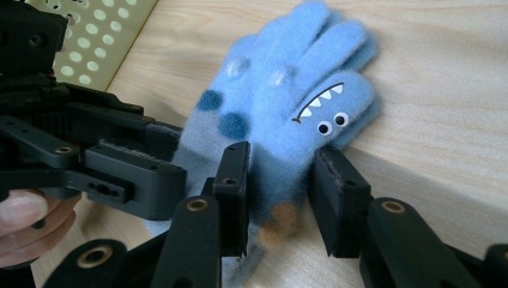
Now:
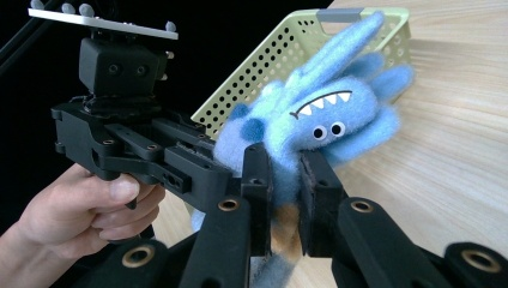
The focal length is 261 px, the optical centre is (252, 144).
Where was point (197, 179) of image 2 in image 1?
moved
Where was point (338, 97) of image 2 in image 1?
moved
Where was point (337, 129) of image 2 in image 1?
moved
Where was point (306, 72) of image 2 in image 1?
moved
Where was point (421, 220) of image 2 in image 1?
[200, 24]
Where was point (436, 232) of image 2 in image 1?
[209, 27]
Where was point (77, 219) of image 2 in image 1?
out of view
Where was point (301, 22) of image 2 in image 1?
out of view
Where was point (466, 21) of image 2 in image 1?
out of view
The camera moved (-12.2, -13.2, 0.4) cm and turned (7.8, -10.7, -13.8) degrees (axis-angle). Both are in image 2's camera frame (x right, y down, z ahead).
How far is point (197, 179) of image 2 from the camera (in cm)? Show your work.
Match in image 1: it moved, so can't triangulate
Estimated depth ≈ 12.4 cm
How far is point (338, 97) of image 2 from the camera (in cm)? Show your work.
Match in image 1: it moved, so can't triangulate
Estimated depth ≈ 8.5 cm
